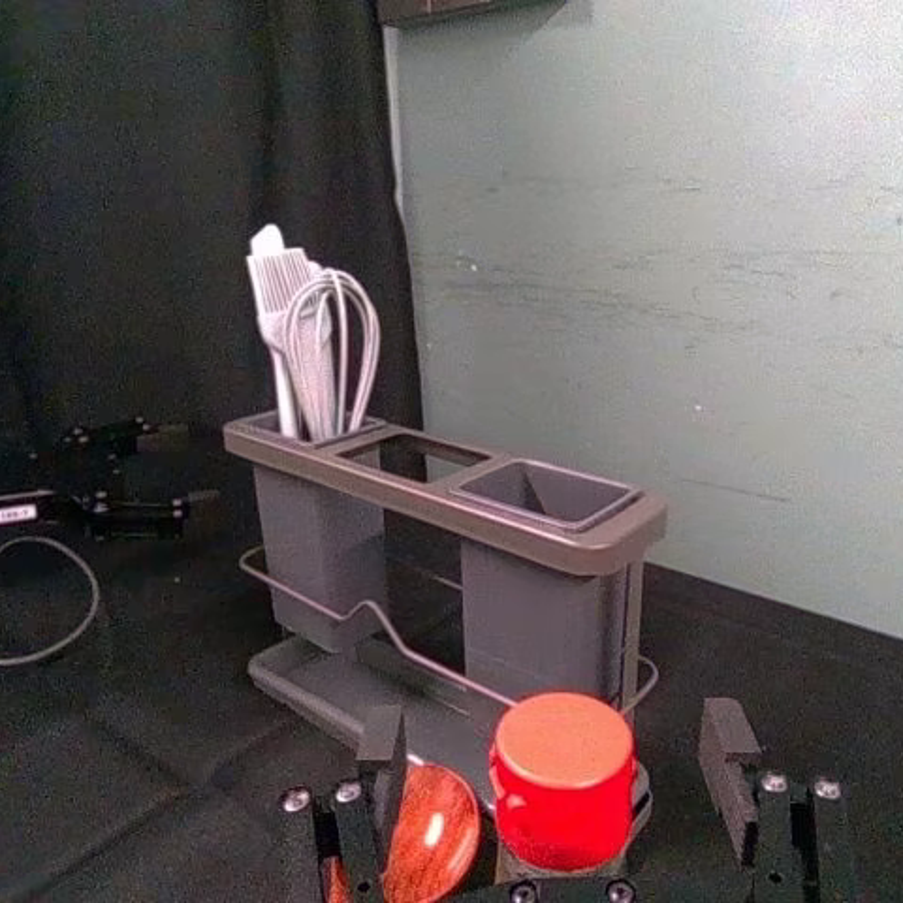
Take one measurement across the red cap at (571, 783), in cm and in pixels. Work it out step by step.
Real span ≈ 2.8 cm
Edge pixels: (491, 783), (634, 783)
Span in the image = 634 - 491 = 143 px
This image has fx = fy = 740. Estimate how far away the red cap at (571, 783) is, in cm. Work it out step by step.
Distance from the camera = focal length · real span / span in the image = 740 · 2.8 / 143 = 14.5 cm
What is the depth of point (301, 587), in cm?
39.4
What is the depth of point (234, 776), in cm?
37.4
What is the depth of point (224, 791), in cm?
36.5
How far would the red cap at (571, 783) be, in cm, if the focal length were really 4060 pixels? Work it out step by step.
Distance from the camera = focal length · real span / span in the image = 4060 · 2.8 / 143 = 79.5 cm
